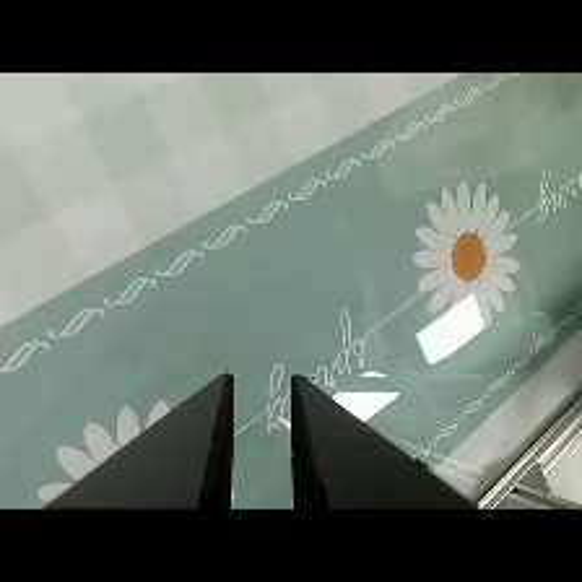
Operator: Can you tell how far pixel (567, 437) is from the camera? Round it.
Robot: 56 cm
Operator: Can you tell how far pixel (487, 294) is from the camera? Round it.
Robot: 51 cm
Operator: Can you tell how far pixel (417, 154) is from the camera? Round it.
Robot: 46 cm
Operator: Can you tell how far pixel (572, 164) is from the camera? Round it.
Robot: 56 cm
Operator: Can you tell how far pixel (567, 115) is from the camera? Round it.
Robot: 55 cm
